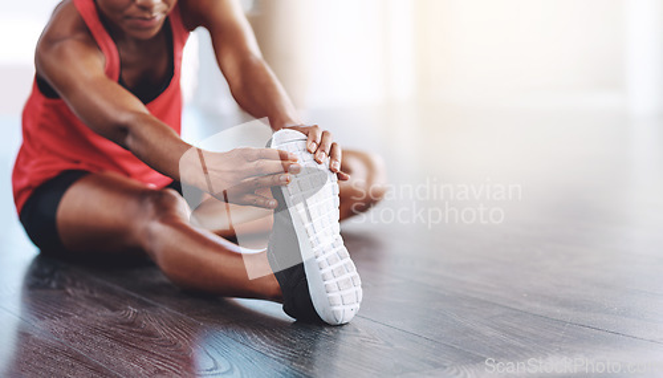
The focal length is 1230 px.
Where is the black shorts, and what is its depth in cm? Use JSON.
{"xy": [48, 210], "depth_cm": 203.6}
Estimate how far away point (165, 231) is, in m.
1.851
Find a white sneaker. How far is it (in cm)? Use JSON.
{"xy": [312, 242], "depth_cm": 163.1}
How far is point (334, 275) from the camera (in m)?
1.635
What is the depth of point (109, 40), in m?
1.944
